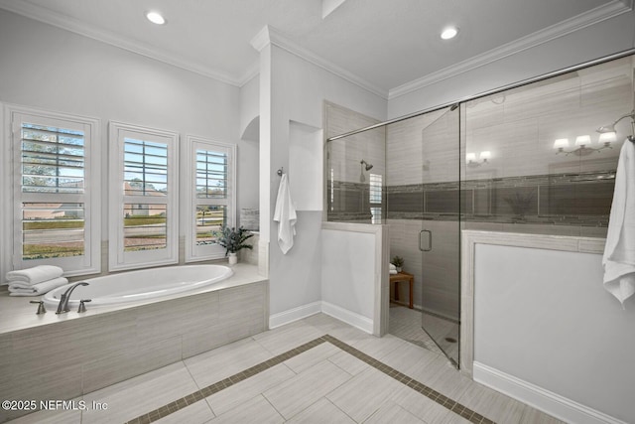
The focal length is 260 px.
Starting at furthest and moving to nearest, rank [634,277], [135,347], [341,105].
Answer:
[341,105]
[135,347]
[634,277]

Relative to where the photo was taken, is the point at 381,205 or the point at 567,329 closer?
the point at 567,329

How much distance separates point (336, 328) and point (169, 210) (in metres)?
2.29

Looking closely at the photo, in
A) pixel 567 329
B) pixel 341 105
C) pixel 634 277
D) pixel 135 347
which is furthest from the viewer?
pixel 341 105

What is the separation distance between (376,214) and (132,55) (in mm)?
3091

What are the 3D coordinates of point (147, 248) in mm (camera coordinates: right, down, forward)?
(-1891, 408, 2895)

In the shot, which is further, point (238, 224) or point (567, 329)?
point (238, 224)

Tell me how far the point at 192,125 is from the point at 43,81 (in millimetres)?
1274

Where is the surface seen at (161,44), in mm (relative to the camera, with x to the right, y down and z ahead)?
(-1666, -1788, 2777)

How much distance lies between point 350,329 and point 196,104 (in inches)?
124

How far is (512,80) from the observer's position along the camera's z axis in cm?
264

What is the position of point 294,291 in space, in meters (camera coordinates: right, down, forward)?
(-0.25, 0.84, 2.77)

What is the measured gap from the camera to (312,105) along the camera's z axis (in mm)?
2877

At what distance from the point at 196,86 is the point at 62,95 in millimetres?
1276

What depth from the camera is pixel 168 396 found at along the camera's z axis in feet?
5.49

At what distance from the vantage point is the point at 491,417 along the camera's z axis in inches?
58.9

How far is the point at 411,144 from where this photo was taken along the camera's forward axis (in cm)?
306

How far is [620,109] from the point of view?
1375 mm

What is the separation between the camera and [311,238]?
2906 millimetres

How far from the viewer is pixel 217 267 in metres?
3.02

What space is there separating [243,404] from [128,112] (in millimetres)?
2955

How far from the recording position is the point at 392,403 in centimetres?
163

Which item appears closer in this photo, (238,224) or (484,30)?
(484,30)
